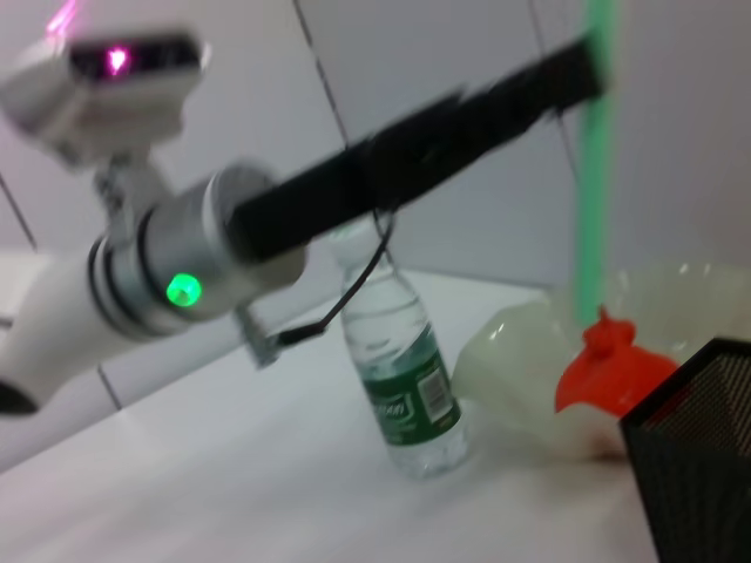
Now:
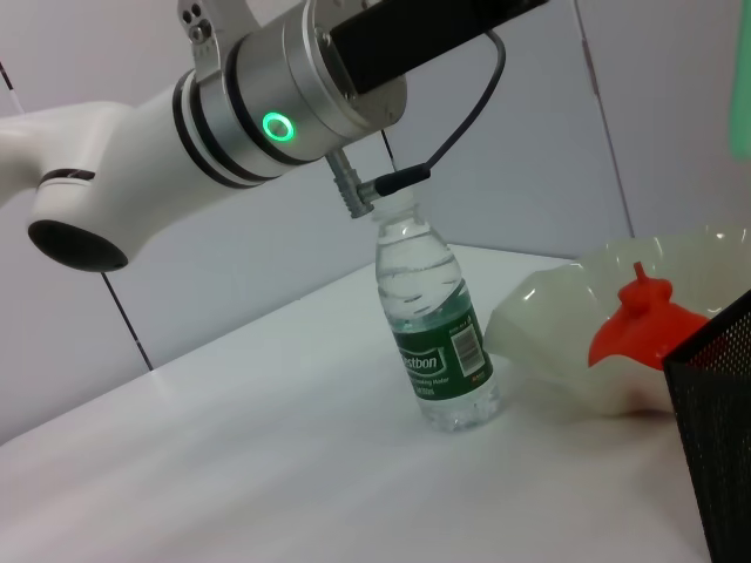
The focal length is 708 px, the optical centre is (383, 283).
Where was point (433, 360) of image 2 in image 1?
[400, 407]
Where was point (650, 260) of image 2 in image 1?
[617, 295]
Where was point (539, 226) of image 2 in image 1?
[507, 258]
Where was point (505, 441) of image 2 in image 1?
[473, 487]
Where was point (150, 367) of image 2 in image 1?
[118, 405]
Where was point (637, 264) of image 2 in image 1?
[601, 306]
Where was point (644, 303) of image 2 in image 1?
[608, 346]
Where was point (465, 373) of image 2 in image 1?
[432, 419]
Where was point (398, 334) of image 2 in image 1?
[365, 381]
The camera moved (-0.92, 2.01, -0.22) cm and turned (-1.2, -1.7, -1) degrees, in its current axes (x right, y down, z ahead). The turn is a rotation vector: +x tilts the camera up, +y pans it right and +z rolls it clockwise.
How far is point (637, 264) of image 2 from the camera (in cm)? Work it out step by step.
Same point in image 1: (601, 306)
Lens distortion: small
Corrected for the turn = (601, 306) rotated by (1.2, 1.7, 1) degrees = (624, 295)
Parallax in y = 295 - 264 = 31 px
Pixels from centre = 295 - 283 = 12 px
Depth = (focal length * move down - pixels from centre * move ahead) / parallax = (708 * 2.01 - 12 * (-0.22)) / 31 = (1423.08 - (-2.64)) / 31 = 1425.72 / 31 = 46.0 cm
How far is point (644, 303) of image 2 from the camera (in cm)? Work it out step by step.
Same point in image 1: (608, 346)
Lens distortion: small
Corrected for the turn = (608, 346) rotated by (1.2, 1.7, 1) degrees = (630, 336)
Parallax in y = 336 - 303 = 33 px
Pixels from centre = 336 - 283 = 53 px
Depth = (focal length * move down - pixels from centre * move ahead) / parallax = (708 * 2.01 - 53 * (-0.22)) / 33 = (1423.08 - (-11.66)) / 33 = 1434.74 / 33 = 43.5 cm
